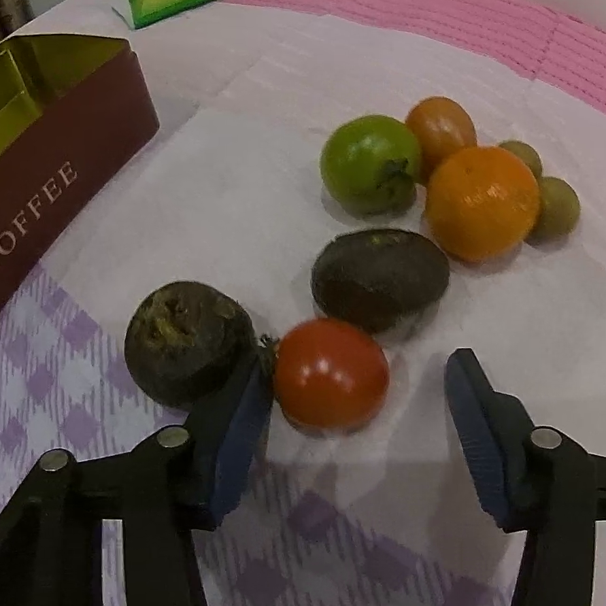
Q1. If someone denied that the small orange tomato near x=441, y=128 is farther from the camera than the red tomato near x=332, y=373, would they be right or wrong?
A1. wrong

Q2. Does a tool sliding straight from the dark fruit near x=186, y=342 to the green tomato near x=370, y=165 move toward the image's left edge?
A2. no

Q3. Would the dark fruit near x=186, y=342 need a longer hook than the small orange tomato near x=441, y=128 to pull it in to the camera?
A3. no

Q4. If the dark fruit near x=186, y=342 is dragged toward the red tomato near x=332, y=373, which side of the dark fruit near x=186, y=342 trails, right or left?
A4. left

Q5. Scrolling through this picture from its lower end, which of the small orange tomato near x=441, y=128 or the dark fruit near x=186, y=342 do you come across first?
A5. the dark fruit

